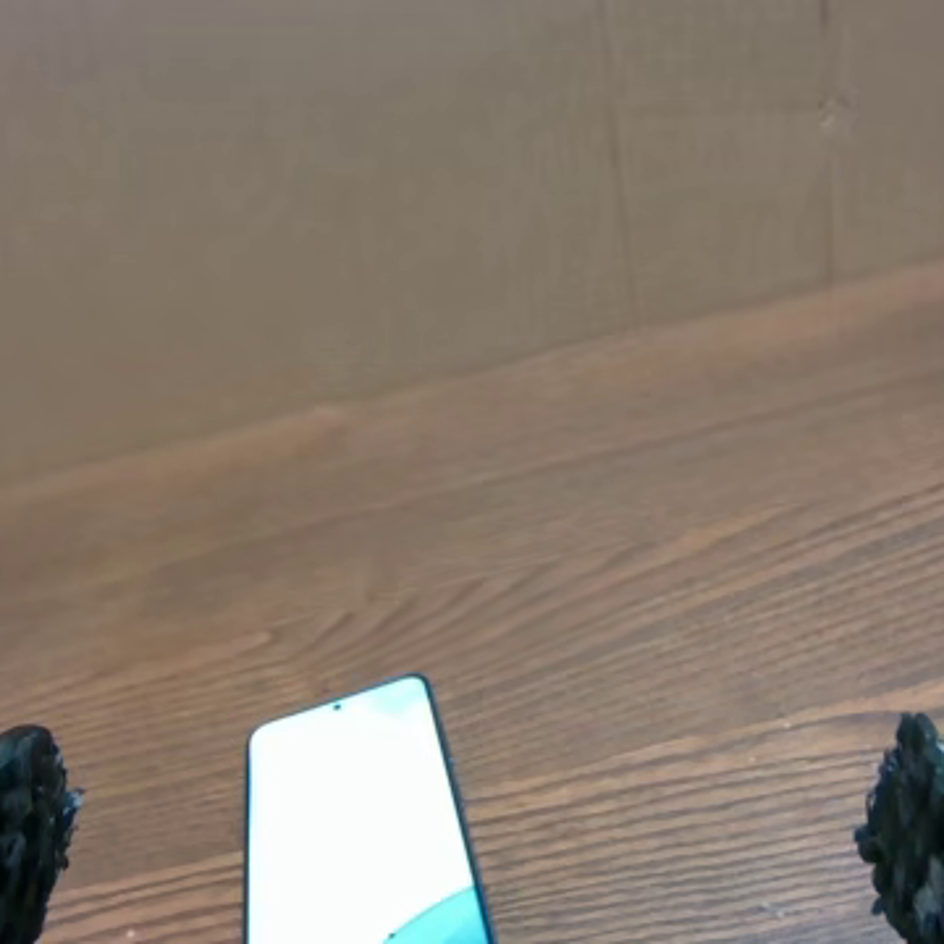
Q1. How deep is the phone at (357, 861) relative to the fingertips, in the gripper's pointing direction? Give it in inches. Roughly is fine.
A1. 5

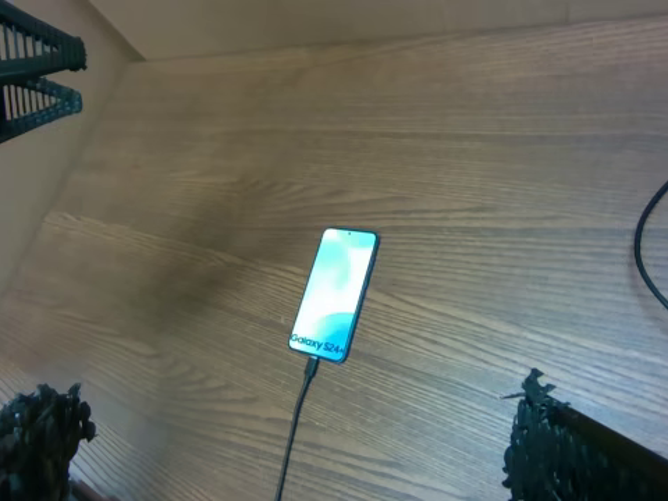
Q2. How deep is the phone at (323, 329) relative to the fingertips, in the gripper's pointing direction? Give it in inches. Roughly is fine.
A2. 14

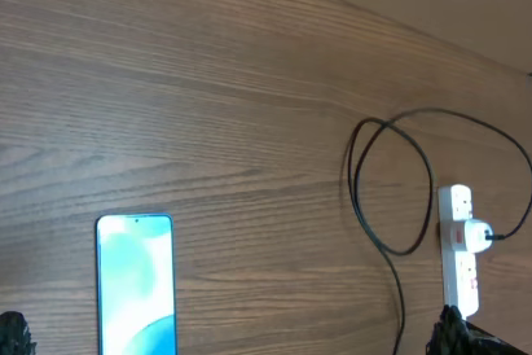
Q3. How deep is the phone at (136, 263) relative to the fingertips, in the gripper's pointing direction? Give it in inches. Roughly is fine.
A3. 10

